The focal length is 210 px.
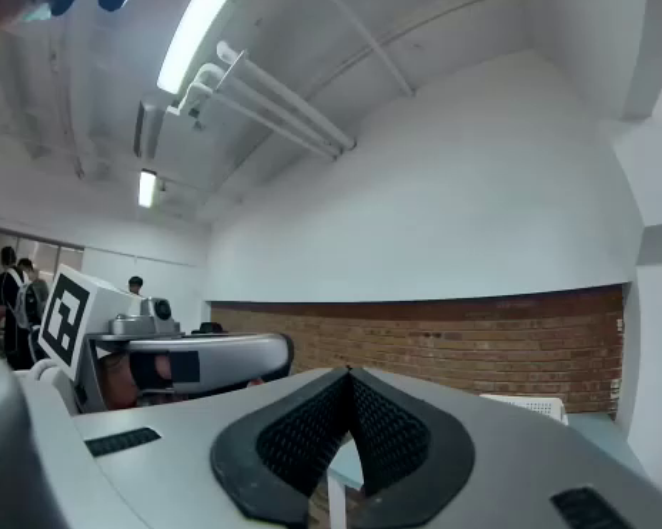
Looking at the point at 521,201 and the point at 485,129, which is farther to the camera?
the point at 485,129

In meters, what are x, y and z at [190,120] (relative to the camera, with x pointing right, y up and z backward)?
(-1.204, 1.198, -1.446)

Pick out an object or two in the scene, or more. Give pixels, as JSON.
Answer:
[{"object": "basket", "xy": [525, 404]}]

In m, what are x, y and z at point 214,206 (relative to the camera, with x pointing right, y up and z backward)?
(-2.005, 0.991, -3.416)

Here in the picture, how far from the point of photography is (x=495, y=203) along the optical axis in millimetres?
963

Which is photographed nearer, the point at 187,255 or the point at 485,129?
the point at 485,129

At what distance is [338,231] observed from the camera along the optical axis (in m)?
1.72

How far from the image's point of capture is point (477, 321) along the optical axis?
1.06 m

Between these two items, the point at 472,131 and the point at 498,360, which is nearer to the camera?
the point at 498,360

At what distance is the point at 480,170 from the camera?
1036mm

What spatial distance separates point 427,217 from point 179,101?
2.02 meters

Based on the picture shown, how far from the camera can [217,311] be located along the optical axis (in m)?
3.59

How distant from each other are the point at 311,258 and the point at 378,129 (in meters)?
1.28

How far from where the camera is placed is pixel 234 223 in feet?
10.79

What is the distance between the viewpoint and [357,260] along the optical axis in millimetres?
1553

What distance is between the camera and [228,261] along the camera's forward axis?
3178 mm

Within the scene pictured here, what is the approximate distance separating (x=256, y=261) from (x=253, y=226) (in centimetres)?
55.4

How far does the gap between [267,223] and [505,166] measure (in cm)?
238.8
